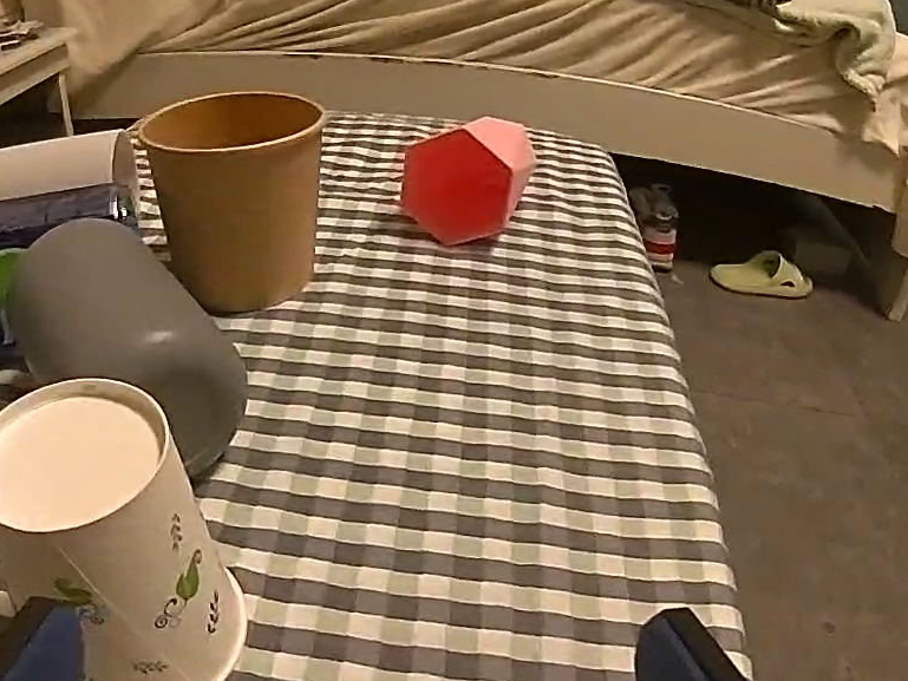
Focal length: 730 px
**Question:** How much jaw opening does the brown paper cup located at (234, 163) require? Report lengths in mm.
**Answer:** Just about 74 millimeters.

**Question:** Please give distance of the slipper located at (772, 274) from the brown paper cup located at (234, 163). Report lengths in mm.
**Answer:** Approximately 1425 millimeters.

